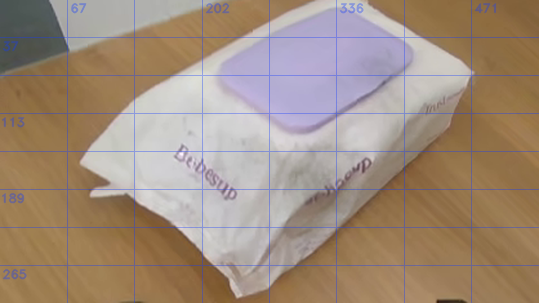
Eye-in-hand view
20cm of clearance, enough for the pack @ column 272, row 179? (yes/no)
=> yes
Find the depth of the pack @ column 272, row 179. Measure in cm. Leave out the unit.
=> 25.0
